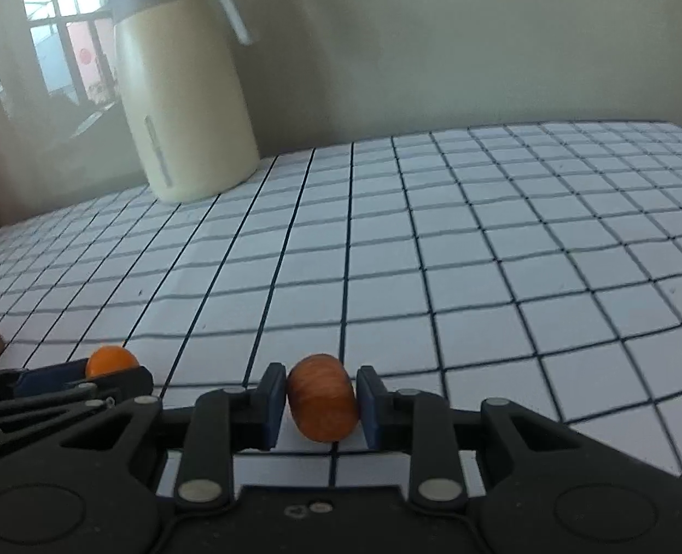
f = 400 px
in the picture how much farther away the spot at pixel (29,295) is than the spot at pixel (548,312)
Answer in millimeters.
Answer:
126mm
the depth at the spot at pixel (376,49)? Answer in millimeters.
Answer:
435mm
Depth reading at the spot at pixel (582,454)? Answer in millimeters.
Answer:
61mm
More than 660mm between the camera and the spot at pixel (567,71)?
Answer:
no
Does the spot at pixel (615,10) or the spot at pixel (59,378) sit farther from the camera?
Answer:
the spot at pixel (615,10)
